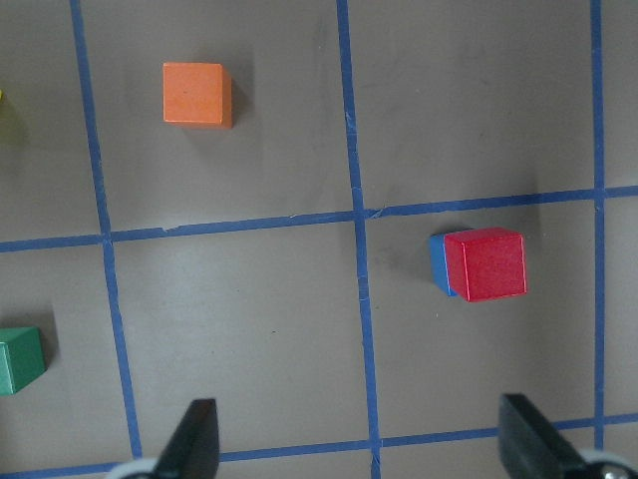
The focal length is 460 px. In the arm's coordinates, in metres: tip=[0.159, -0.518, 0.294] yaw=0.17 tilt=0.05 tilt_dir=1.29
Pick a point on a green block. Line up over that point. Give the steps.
Green block: at (21, 348)
Going straight down, the gripper lands at: (327, 278)
Gap right in the image ≈ -0.286 m
Gap up in the image ≈ -0.053 m
Image right, in the arm's axes = (cos(yaw), sin(yaw)) = (cos(0.17), sin(0.17)) = (0.986, 0.169)
Image up, in the arm's axes = (-sin(yaw), cos(yaw)) = (-0.169, 0.986)
Move = gap right * image right + gap up * image up = -0.286 * (0.986, 0.169) + (-0.053) * (-0.169, 0.986) = (-0.273, -0.101) m
New position = tip + move = (0.159, -0.518) + (-0.273, -0.101) = (-0.114, -0.619) m
Length of the move = sqrt((-0.273)^2 + (-0.101)^2) = 0.291 m
Lined up before moving (within 0.02 m)? 0.291 >= 0.02, so no
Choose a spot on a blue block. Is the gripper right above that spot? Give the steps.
Blue block: at (437, 241)
Going straight down, the gripper lands at: (327, 278)
Gap right in the image ≈ 0.101 m
Gap up in the image ≈ 0.035 m
Image right, in the arm's axes = (cos(yaw), sin(yaw)) = (cos(0.17), sin(0.17)) = (0.986, 0.169)
Image up, in the arm's axes = (-sin(yaw), cos(yaw)) = (-0.169, 0.986)
Move = gap right * image right + gap up * image up = 0.101 * (0.986, 0.169) + 0.035 * (-0.169, 0.986) = (0.094, 0.052) m
New position = tip + move = (0.159, -0.518) + (0.094, 0.052) = (0.253, -0.466) m
Length of the move = sqrt(0.094^2 + 0.052^2) = 0.107 m
Lined up (within 0.02 m)? 0.107 >= 0.02, so no
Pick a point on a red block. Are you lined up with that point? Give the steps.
Red block: at (485, 258)
Going straight down, the gripper lands at: (327, 278)
Gap right in the image ≈ 0.120 m
Gap up in the image ≈ 0.026 m
Image right, in the arm's axes = (cos(yaw), sin(yaw)) = (cos(0.17), sin(0.17)) = (0.986, 0.169)
Image up, in the arm's axes = (-sin(yaw), cos(yaw)) = (-0.169, 0.986)
Move = gap right * image right + gap up * image up = 0.120 * (0.986, 0.169) + 0.026 * (-0.169, 0.986) = (0.114, 0.046) m
New position = tip + move = (0.159, -0.518) + (0.114, 0.046) = (0.273, -0.472) m
Length of the move = sqrt(0.114^2 + 0.046^2) = 0.123 m
Lined up (within 0.02 m)? 0.123 >= 0.02, so no
